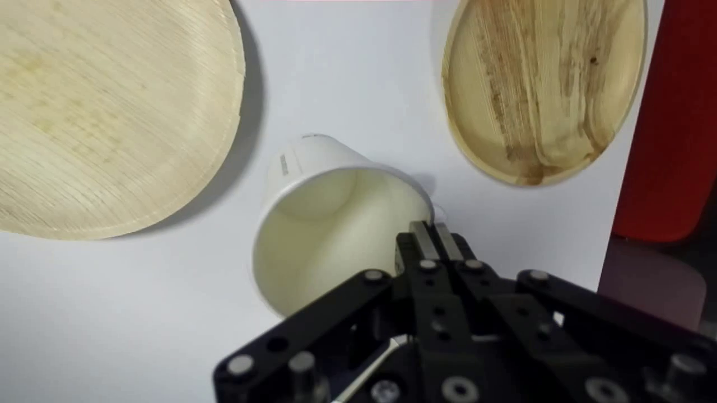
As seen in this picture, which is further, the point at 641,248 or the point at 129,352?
the point at 641,248

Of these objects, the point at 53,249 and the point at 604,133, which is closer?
the point at 53,249

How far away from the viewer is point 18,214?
0.955 ft

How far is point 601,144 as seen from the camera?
45.0 centimetres

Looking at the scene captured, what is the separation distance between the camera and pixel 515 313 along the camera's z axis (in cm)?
9.6

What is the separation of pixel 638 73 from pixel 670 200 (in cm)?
59.2

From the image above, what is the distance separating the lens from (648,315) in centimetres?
10.1

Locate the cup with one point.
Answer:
(333, 232)

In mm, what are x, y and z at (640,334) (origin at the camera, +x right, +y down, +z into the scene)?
(71, 33, 94)

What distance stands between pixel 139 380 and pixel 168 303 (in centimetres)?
8.7

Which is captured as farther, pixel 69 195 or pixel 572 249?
pixel 572 249

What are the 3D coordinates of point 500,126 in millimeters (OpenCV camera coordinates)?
(161, -82, 418)

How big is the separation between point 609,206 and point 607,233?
0.135ft

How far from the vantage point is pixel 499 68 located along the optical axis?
39.6cm

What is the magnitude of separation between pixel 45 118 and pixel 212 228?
149 mm

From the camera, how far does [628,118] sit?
1.564ft

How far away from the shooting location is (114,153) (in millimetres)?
307

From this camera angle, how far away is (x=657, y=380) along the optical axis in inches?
3.62
